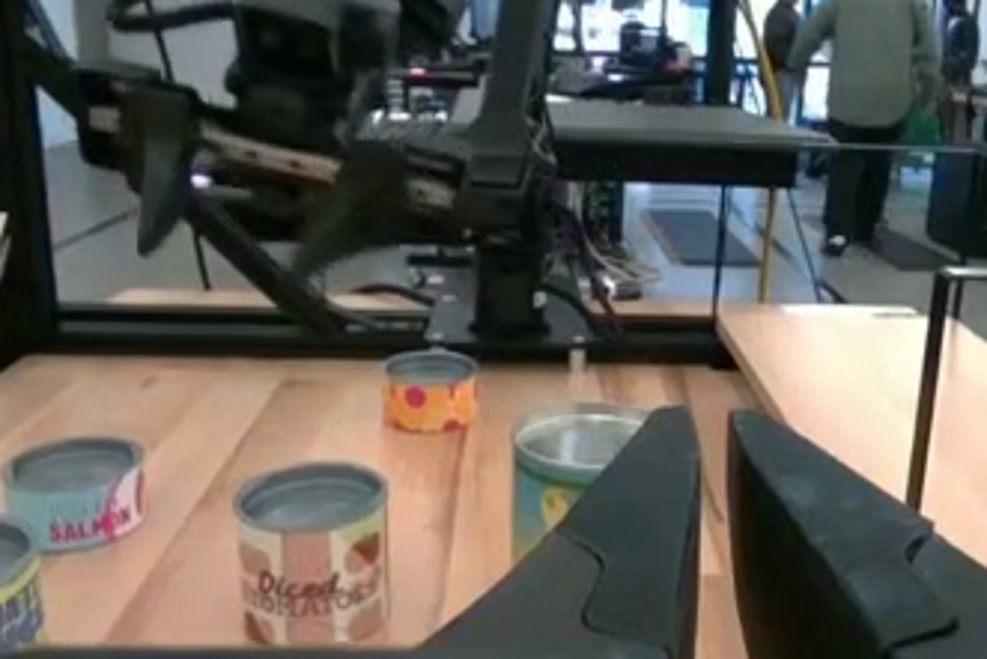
(1) Along the approach vector, what's the offset from the TCP to the wider can located at (568, 439)? Answer in a sentence.
Solution: Along the gripper's pointing direction, the wider can located at (568, 439) lies ahead of the fingertips by 25.2 cm.
(2) In this wrist-cam shot, is the wider can located at (568, 439) right of the fingers? Write 1 for yes and 0 for no.
Solution: 0
